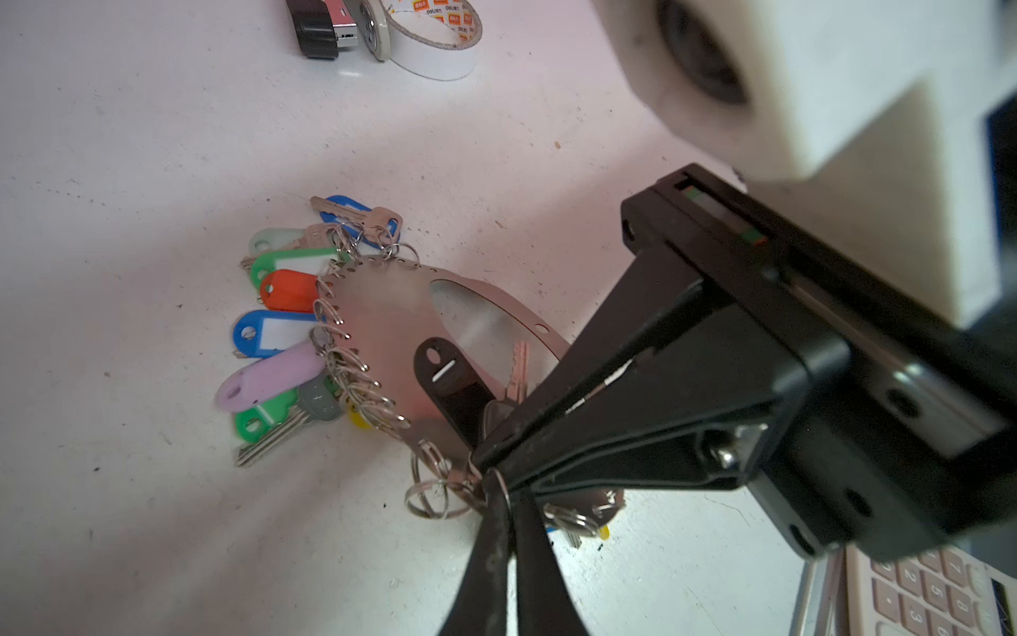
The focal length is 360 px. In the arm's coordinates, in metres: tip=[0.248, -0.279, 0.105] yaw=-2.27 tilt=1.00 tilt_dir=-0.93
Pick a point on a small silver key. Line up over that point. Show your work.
Small silver key: at (315, 407)
Spot straight below the gripper: (443, 519)
Gap right in the picture ~ -0.065 m
Gap up in the picture ~ 0.045 m
Picture right, in the arm's axes = (cos(yaw), sin(yaw)) = (cos(-2.27), sin(-2.27)) = (-0.644, -0.765)
Picture up, in the arm's axes = (-sin(yaw), cos(yaw)) = (0.765, -0.644)
Move = gap right * picture right + gap up * picture up = -0.065 * (-0.644, -0.765) + 0.045 * (0.765, -0.644) = (0.076, 0.021) m
Goal = tip + move = (0.248, -0.279) + (0.076, 0.021) = (0.324, -0.258) m
Distance to move = sqrt(0.076**2 + 0.021**2) = 0.079 m
Lined up before the move (within 0.02 m)? 0.079 >= 0.02, so no
